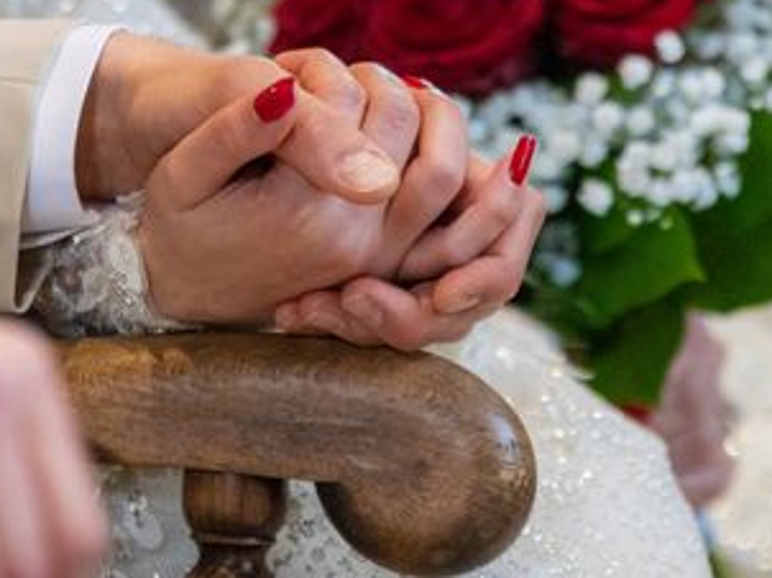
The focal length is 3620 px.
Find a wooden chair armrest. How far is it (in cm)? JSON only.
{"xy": [318, 430], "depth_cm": 125.5}
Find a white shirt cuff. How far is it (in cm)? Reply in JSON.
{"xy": [60, 134], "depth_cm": 131.7}
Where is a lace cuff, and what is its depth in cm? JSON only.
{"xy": [100, 280], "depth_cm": 132.7}
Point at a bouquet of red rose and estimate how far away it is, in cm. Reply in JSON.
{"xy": [627, 54], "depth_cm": 145.8}
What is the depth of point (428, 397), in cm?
125.2
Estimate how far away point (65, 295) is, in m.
1.342
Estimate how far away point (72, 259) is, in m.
1.338
